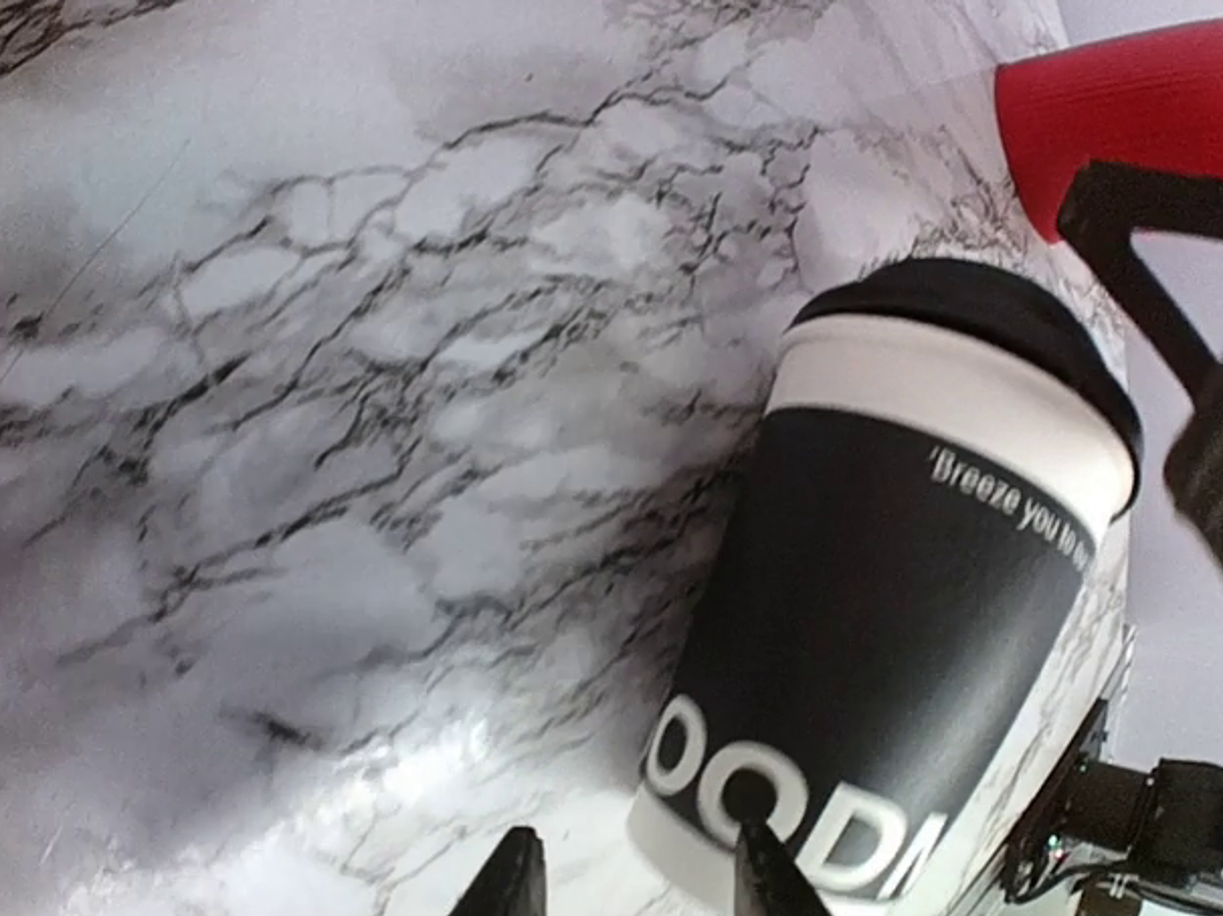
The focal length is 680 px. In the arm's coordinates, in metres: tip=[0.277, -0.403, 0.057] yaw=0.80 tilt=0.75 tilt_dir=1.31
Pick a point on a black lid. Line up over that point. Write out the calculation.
Black lid: at (981, 302)
Where the gripper would land: (493, 749)
Offset right in the image ≈ 0.064 m
Offset up in the image ≈ 0.085 m
Image right, in the arm's axes = (cos(yaw), sin(yaw)) = (cos(0.80), sin(0.80)) = (0.697, 0.717)
Image up, in the arm's axes = (-sin(yaw), cos(yaw)) = (-0.717, 0.697)
Move = offset right × image right + offset up × image up = 0.064 × (0.697, 0.717) + 0.085 × (-0.717, 0.697) = (-0.016, 0.105) m
Goal = tip + move = (0.277, -0.403) + (-0.016, 0.105) = (0.261, -0.298) m
Distance to move = √((-0.016)² + 0.105²) = 0.106 m
Lined up to begin with (within 0.02 m)? 0.106 ≥ 0.02, so no
